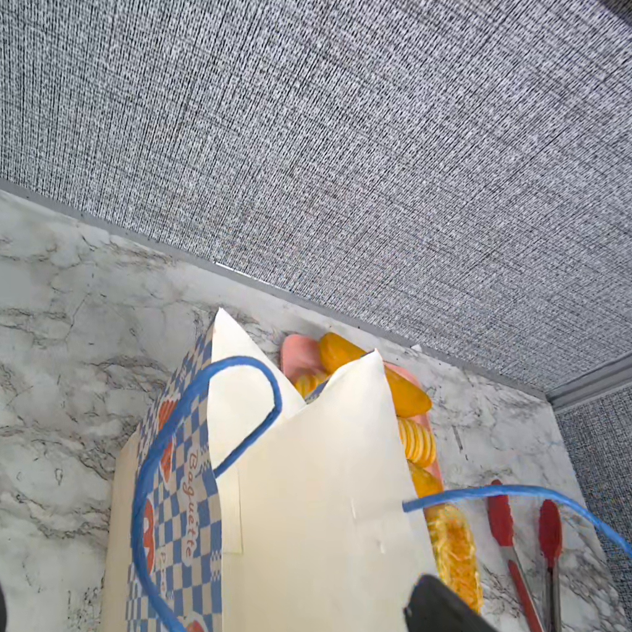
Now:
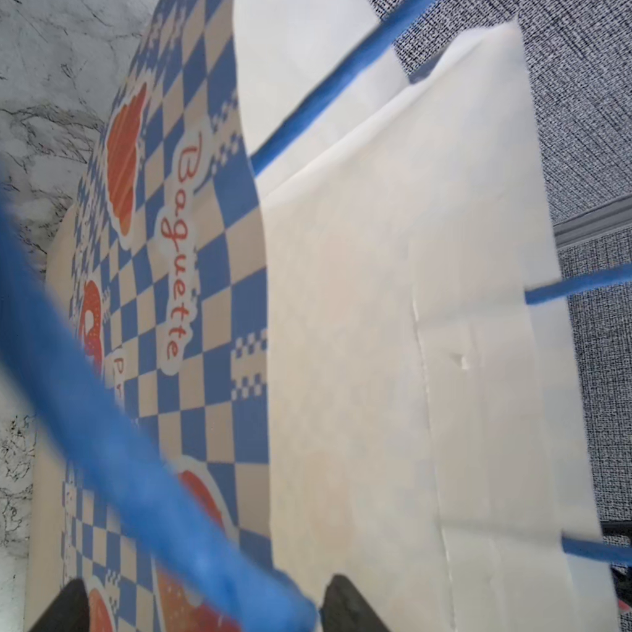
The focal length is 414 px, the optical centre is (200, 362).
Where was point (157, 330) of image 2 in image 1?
[182, 539]
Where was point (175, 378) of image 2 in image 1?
[190, 568]
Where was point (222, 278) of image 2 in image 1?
[207, 520]
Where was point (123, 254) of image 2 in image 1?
[165, 492]
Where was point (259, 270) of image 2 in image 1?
[218, 521]
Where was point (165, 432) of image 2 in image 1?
[185, 598]
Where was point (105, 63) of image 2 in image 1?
[157, 321]
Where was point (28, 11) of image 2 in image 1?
[108, 299]
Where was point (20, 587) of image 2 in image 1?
out of view
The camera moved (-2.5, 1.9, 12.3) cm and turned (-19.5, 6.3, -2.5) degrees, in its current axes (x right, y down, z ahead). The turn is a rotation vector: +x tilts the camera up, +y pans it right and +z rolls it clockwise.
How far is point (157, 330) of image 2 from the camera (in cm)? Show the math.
Same point in image 1: (182, 539)
Lens distortion: small, but non-square pixels can throw off triangulation
Depth by eye ≈ 11.9 cm
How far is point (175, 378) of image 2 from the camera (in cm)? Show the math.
Same point in image 1: (190, 568)
Lens distortion: small, but non-square pixels can throw off triangulation
Depth by eye ≈ 10.9 cm
